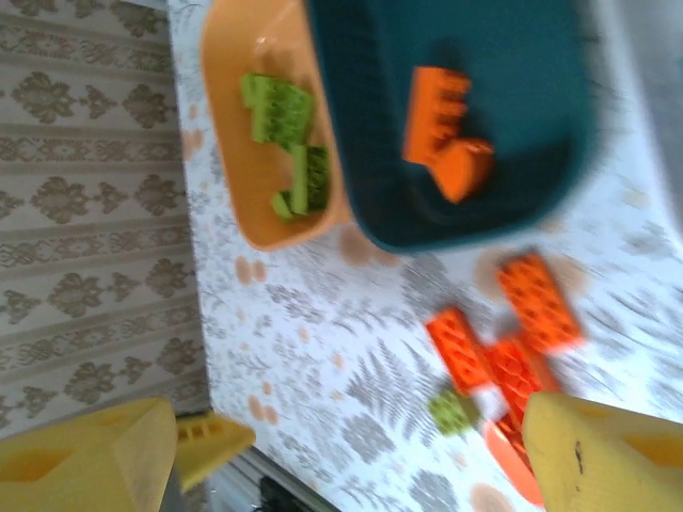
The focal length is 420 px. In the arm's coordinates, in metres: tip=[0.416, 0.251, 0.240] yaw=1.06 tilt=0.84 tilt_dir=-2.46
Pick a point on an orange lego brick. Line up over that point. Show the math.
Orange lego brick: pixel (551, 328)
Going straight down, the gripper lands at: (618, 268)
Error right in the image ≈ -0.033 m
Error up in the image ≈ -0.043 m
Image right, in the arm's axes = (cos(yaw), sin(yaw)) = (cos(1.06), sin(1.06)) = (0.489, 0.872)
Image up, in the arm's axes = (-sin(yaw), cos(yaw)) = (-0.872, 0.489)
Move = error right × image right + error up × image up = -0.033 × (0.489, 0.872) + (-0.043) × (-0.872, 0.489) = (0.021, -0.050) m
Target = tip + move = (0.416, 0.251) + (0.021, -0.050) = (0.437, 0.201) m
Length of the move = √(0.021² + (-0.050)²) = 0.054 m
Lined up to begin with (within 0.02 m)? 0.054 ≥ 0.02, so no
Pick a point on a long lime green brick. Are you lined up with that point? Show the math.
Long lime green brick: pixel (454, 411)
Going straight down, the gripper lands at: (618, 268)
Error right in the image ≈ -0.099 m
Error up in the image ≈ -0.124 m
Image right, in the arm's axes = (cos(yaw), sin(yaw)) = (cos(1.06), sin(1.06)) = (0.489, 0.872)
Image up, in the arm's axes = (-sin(yaw), cos(yaw)) = (-0.872, 0.489)
Move = error right × image right + error up × image up = -0.099 × (0.489, 0.872) + (-0.124) × (-0.872, 0.489) = (0.060, -0.147) m
Target = tip + move = (0.416, 0.251) + (0.060, -0.147) = (0.476, 0.104) m
Length of the move = √(0.060² + (-0.147)²) = 0.159 m
Lined up (within 0.02 m)? 0.159 ≥ 0.02, so no
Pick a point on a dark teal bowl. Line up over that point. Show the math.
Dark teal bowl: pixel (518, 48)
Going straight down, the gripper lands at: (618, 268)
Error right in the image ≈ -0.064 m
Error up in the image ≈ 0.137 m
Image right, in the arm's axes = (cos(yaw), sin(yaw)) = (cos(1.06), sin(1.06)) = (0.489, 0.872)
Image up, in the arm's axes = (-sin(yaw), cos(yaw)) = (-0.872, 0.489)
Move = error right × image right + error up × image up = -0.064 × (0.489, 0.872) + 0.137 × (-0.872, 0.489) = (-0.151, 0.011) m
Target = tip + move = (0.416, 0.251) + (-0.151, 0.011) = (0.265, 0.262) m
Length of the move = √((-0.151)² + 0.011²) = 0.151 m
Lined up to begin with (within 0.02 m)? 0.151 ≥ 0.02, so no
